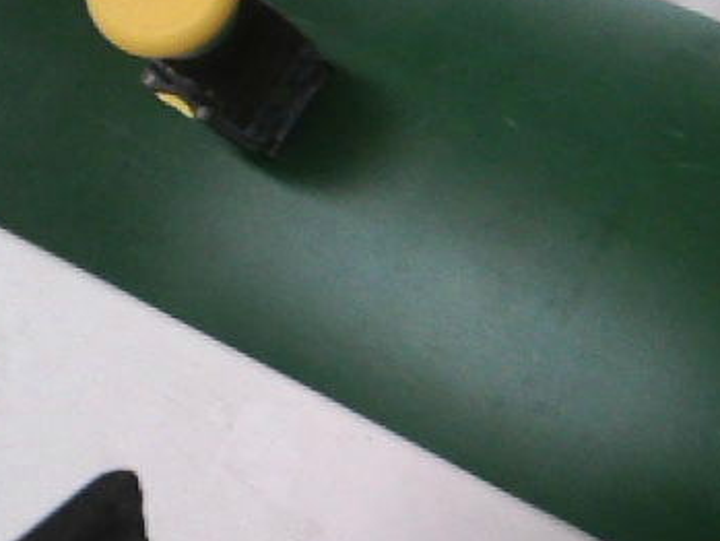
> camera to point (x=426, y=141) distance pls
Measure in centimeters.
30.1 cm
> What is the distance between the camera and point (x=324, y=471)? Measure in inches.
14.1 in
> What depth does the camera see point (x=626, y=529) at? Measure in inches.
10.4 in
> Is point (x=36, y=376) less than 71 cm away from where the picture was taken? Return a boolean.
true
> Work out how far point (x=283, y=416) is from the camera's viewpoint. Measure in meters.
0.366 m
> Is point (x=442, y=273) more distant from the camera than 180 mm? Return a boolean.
true
